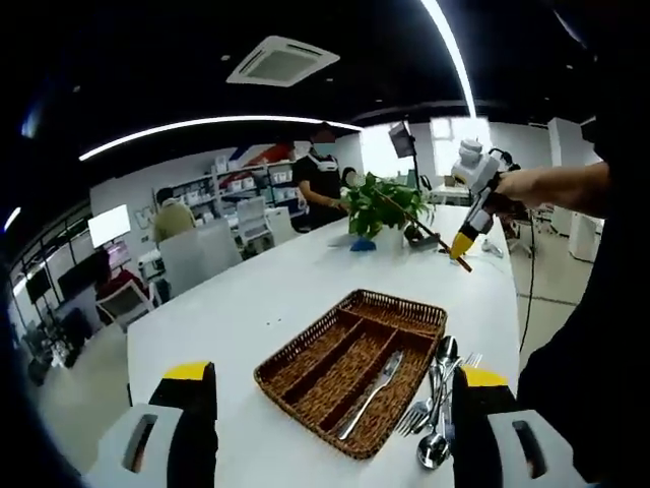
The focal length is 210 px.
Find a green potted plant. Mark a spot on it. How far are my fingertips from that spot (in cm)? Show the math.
Where the fingertips would meet: pixel (332, 346), depth: about 12.4 cm
Green potted plant: pixel (376, 214), depth: about 79.5 cm
Forward = object depth - fingertip depth = 79.5 - 12.4 = 67.1 cm
Right of the fingertips: about 15.3 cm
Down from the fingertips: about -24.0 cm
Distance = sqrt(forward^2 + right^2 + down^2) = sqrt(67.1^2 + 15.3^2 + (-24.0)^2) = 72.9 cm
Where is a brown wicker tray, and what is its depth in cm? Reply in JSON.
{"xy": [319, 378], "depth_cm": 35.9}
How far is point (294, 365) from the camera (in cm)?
40.0
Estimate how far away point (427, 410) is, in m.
0.266
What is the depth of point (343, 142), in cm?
565.6
